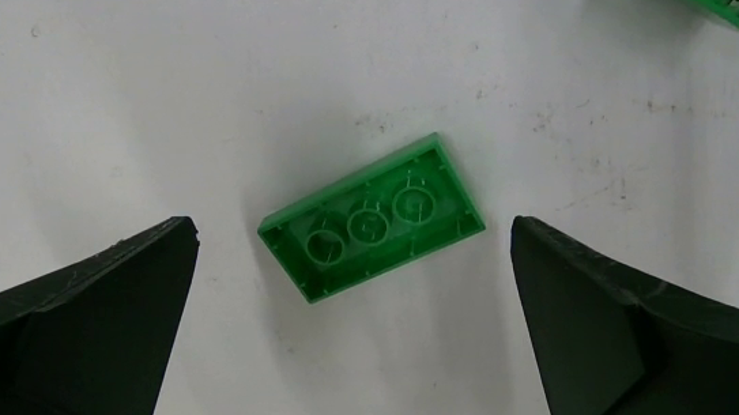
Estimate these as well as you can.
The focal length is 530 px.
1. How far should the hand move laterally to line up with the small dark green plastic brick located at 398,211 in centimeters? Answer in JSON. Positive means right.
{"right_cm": 1.4}
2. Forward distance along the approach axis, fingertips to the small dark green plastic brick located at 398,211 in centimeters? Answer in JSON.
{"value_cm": 1.0}
